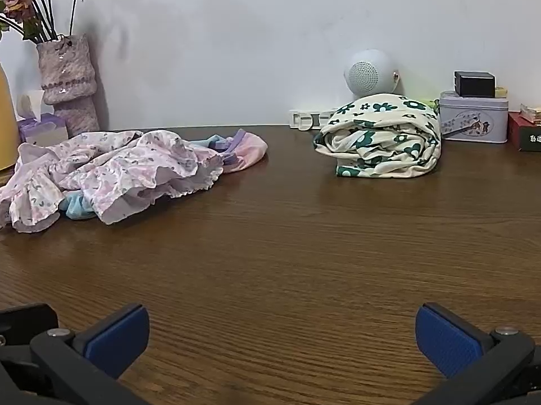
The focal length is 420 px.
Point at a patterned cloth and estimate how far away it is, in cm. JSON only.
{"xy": [382, 135], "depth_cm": 45.7}
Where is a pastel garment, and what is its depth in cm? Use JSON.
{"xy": [119, 173], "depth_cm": 40.4}
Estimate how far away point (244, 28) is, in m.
0.711
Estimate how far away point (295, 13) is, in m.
0.665
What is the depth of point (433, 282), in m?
0.269
